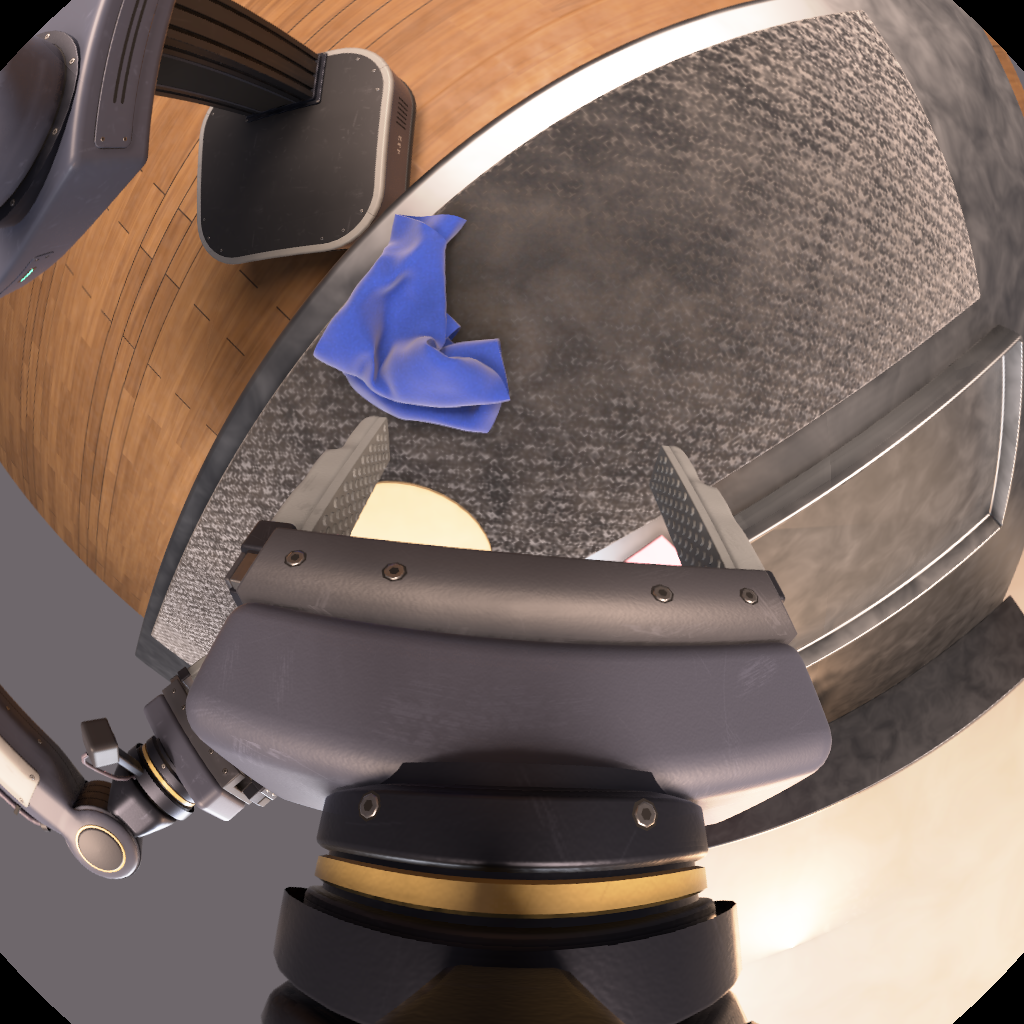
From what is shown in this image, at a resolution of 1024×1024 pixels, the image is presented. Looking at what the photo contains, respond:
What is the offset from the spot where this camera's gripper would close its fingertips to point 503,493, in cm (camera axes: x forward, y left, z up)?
(17.3, 1.2, -1.0)

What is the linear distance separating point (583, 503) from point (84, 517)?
2862mm

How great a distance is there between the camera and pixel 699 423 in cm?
28.8

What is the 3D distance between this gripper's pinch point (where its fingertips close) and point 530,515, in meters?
0.188

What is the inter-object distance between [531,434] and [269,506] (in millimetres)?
264

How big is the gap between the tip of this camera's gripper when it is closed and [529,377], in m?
0.133

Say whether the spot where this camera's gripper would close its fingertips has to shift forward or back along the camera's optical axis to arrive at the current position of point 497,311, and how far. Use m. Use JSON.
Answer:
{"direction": "forward", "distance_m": 0.085}

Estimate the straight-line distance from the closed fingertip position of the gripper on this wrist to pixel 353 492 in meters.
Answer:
0.070

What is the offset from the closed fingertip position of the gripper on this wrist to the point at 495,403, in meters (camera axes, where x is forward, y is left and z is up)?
(0.112, 0.016, 0.050)

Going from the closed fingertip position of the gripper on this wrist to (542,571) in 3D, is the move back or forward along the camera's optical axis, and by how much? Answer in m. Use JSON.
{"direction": "back", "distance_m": 0.086}

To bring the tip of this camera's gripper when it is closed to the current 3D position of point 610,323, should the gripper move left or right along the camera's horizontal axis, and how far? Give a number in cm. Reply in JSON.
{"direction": "right", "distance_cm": 6.2}

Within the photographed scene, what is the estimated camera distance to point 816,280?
0.208 metres

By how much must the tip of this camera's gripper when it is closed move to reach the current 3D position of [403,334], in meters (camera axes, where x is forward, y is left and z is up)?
(0.082, 0.076, 0.092)

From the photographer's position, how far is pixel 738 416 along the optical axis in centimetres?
28.2

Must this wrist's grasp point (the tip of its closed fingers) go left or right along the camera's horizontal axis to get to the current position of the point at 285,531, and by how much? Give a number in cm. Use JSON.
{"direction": "left", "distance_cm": 5.3}

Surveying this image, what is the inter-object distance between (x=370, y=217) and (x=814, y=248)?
746mm

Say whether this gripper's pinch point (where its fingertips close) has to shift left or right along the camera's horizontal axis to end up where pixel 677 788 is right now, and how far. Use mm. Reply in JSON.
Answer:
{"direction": "right", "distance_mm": 18}

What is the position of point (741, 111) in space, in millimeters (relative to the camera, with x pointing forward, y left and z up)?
(142, -151, 264)

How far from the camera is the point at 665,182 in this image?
18.6 centimetres

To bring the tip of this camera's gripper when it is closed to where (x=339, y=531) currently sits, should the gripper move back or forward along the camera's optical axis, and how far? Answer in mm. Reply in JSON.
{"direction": "back", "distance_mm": 45}
